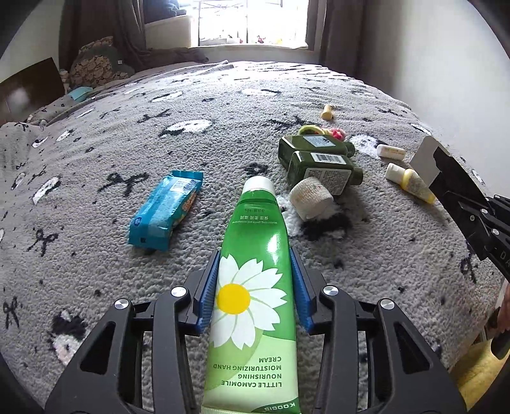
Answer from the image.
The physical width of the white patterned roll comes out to 3.2 centimeters.
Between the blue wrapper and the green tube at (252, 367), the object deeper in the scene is the blue wrapper.
